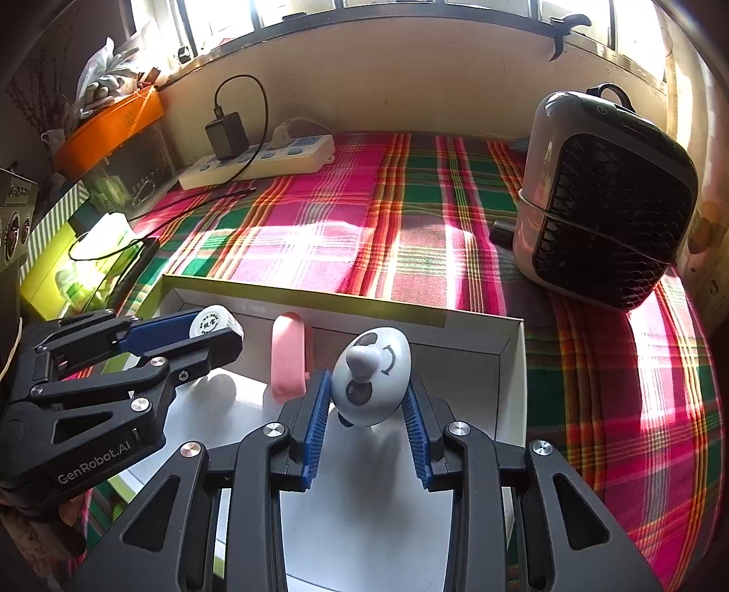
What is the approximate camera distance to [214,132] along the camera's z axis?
0.982ft

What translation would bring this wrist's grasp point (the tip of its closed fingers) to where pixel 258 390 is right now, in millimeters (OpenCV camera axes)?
(-61, 13, 21)

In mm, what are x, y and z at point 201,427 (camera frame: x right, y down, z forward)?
(-97, 73, 137)

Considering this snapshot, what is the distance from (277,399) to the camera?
13.1 centimetres

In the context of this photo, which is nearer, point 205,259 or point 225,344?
point 225,344

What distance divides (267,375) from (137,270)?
0.735 ft

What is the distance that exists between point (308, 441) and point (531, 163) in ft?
0.564

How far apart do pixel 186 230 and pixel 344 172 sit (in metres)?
0.201

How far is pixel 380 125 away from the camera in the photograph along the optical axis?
1.214 feet

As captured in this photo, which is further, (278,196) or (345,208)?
(278,196)

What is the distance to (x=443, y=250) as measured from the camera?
0.201 m

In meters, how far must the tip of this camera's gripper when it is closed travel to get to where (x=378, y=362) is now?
0.029

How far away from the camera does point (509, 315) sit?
0.160 m

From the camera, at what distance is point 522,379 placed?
10.2 centimetres

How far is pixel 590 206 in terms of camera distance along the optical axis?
0.339 ft

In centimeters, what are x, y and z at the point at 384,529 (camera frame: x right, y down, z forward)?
(1.0, 10.3, 9.9)

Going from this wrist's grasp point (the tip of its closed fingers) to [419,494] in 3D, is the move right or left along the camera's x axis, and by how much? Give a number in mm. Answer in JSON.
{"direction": "right", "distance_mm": 25}

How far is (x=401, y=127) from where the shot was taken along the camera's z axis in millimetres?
367

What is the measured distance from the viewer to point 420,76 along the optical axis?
0.292 meters

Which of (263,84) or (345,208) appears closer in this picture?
(345,208)

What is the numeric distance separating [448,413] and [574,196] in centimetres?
12.5

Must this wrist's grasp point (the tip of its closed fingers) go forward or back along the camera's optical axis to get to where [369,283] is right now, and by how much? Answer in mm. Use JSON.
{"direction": "forward", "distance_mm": 60}

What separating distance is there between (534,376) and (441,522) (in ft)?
0.306

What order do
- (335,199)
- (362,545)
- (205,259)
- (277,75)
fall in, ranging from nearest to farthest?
(362,545)
(205,259)
(335,199)
(277,75)

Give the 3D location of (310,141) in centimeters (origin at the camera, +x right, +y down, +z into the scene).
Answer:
(-6.9, -21.6, 32.0)

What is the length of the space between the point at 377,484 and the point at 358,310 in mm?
88

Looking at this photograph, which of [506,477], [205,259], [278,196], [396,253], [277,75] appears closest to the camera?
[506,477]
